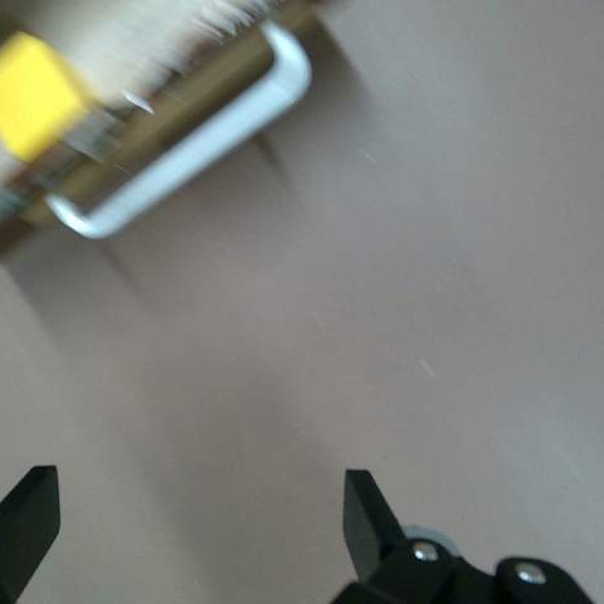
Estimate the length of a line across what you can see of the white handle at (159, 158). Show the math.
Actual span ≈ 16.9 cm
Edges: (71, 228), (301, 46)
Span in the image = √((301 - 71)² + (228 - 46)²) = 293 px
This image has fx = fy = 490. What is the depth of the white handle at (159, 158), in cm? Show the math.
Depth = focal length · actual span / span in the image = 490 · 16.9 / 293 = 28.3 cm
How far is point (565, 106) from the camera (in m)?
0.38
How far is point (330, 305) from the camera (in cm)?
42.8
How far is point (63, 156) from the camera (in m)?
0.26
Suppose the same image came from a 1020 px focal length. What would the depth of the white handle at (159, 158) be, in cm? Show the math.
Depth = focal length · actual span / span in the image = 1020 · 16.9 / 293 = 58.8 cm
